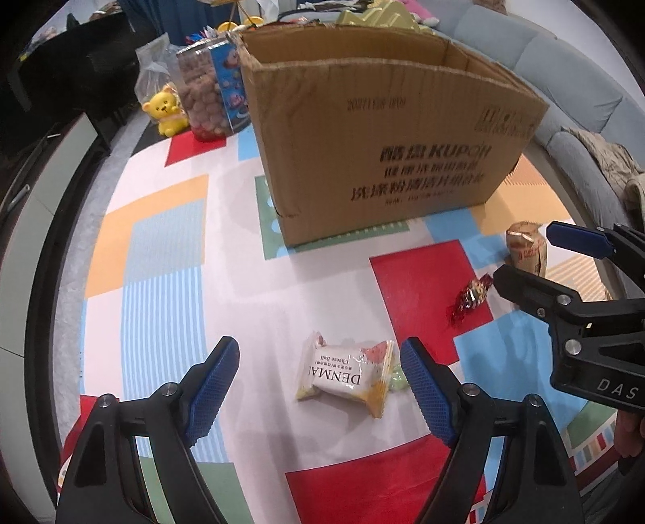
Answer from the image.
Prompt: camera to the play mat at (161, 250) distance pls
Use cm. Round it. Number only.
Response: 22

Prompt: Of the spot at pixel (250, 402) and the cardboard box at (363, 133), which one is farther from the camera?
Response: spot at pixel (250, 402)

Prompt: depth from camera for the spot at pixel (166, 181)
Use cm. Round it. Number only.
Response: 26

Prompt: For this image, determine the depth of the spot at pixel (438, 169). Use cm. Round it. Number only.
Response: 16

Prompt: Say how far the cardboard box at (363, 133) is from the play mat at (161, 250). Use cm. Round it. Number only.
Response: 22

